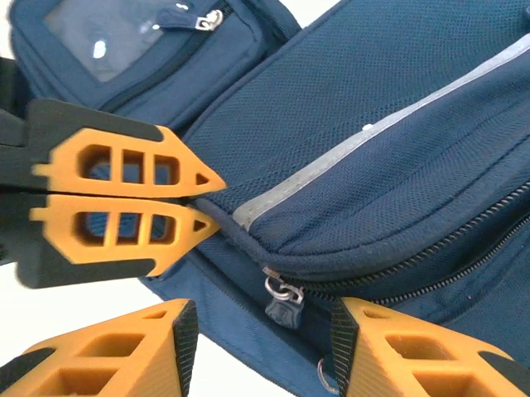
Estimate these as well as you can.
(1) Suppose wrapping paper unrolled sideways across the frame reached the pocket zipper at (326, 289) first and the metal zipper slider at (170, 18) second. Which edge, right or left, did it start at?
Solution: right
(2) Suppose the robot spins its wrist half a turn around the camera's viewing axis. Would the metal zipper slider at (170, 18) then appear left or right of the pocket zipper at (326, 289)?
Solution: right
